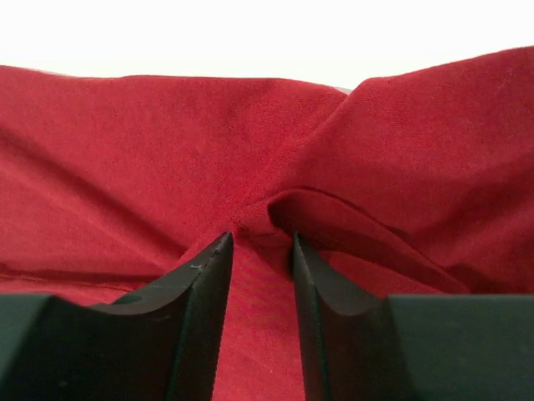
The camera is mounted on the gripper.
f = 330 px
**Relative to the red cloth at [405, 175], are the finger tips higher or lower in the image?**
In the image, the finger tips appear lower than the red cloth at [405, 175].

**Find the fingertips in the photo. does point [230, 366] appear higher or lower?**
In the photo, point [230, 366] appears lower than the fingertips.

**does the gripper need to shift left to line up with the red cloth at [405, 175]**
no

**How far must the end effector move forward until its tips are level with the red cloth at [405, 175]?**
Looks like 1.1 cm.

